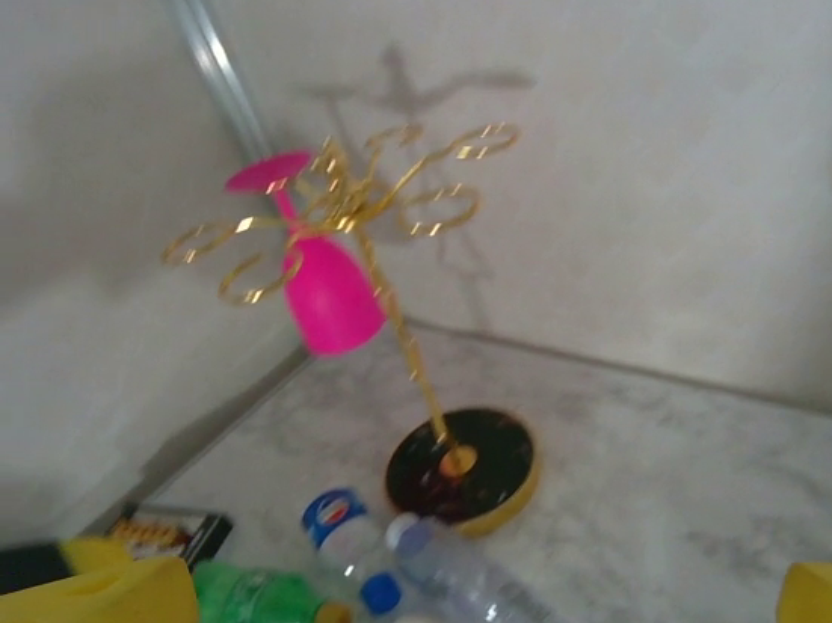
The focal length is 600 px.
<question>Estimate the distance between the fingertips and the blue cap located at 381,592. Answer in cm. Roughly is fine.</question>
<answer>42</answer>
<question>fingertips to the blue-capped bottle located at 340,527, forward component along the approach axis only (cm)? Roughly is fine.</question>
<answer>33</answer>
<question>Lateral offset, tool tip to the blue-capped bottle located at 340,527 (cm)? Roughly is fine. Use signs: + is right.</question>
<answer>-13</answer>
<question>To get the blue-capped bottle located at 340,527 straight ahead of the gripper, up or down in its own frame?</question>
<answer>down</answer>
